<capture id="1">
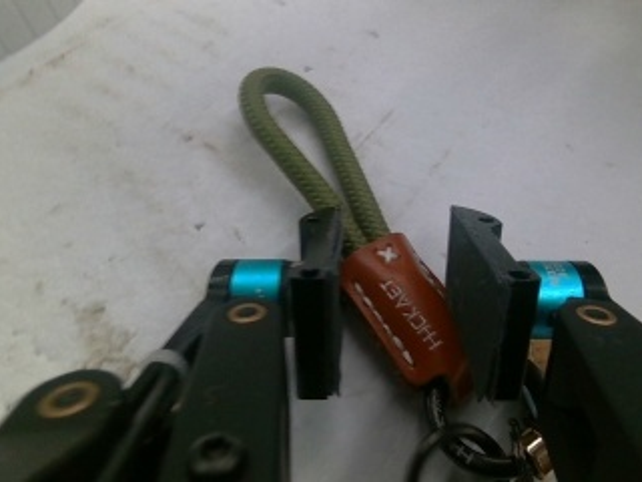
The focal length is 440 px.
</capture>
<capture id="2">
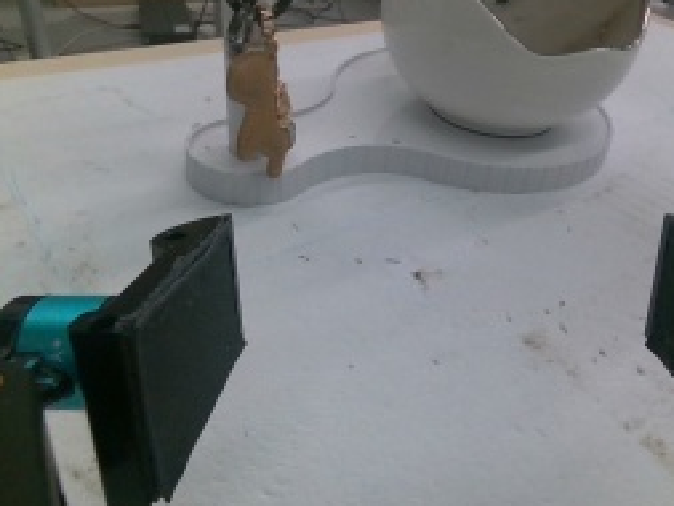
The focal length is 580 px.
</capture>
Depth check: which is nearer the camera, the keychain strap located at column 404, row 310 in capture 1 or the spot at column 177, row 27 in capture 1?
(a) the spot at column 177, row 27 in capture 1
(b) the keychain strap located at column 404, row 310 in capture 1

b

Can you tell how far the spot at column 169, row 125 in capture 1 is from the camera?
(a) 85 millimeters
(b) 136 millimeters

b

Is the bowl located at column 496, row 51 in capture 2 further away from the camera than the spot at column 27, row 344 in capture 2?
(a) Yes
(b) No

a

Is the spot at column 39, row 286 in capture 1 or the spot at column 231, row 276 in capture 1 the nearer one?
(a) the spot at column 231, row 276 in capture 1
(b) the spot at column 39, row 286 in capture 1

a

